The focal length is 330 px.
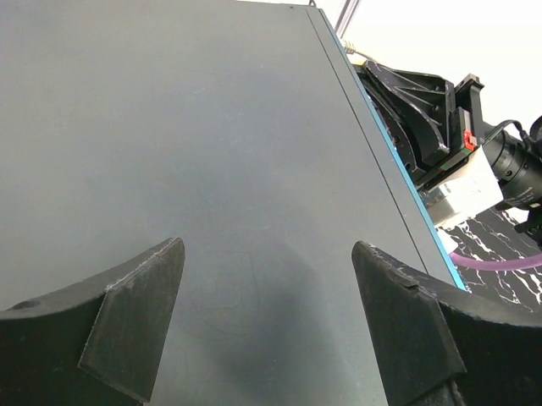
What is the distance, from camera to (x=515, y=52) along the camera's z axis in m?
0.579

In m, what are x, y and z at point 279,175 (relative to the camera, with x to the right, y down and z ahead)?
(0.004, -0.020, 0.215)

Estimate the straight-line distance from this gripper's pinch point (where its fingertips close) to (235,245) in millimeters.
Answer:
39

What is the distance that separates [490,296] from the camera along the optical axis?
581 millimetres

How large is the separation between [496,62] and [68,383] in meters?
0.770

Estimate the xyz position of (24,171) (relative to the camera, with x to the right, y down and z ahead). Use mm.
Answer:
(-138, -19, 181)

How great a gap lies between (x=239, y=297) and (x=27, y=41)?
0.238 meters

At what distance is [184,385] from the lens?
145 mm

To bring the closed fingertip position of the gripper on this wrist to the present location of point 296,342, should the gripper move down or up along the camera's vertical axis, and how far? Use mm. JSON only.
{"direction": "down", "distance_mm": 49}

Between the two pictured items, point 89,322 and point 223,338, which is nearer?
point 89,322

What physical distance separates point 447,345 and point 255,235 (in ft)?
0.421

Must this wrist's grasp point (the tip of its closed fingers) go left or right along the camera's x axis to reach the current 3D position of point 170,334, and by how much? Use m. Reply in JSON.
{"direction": "left", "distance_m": 0.046}

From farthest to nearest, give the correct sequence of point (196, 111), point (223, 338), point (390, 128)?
1. point (390, 128)
2. point (196, 111)
3. point (223, 338)

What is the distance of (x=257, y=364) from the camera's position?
0.155 metres

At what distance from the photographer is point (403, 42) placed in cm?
70.3

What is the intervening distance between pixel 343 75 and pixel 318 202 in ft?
0.454

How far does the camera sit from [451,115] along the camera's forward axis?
276 mm

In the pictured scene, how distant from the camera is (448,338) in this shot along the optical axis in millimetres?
71

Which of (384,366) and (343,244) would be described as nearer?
(384,366)

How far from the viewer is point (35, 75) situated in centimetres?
21.9

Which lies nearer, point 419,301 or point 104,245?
point 419,301

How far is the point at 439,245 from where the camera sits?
209 millimetres

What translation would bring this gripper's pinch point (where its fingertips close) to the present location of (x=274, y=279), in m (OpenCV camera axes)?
(0.003, 0.020, 0.029)

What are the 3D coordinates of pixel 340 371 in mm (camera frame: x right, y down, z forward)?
(33, 81, 159)

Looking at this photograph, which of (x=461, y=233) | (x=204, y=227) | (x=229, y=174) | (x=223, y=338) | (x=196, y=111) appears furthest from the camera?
(x=461, y=233)

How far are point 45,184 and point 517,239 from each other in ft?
2.561
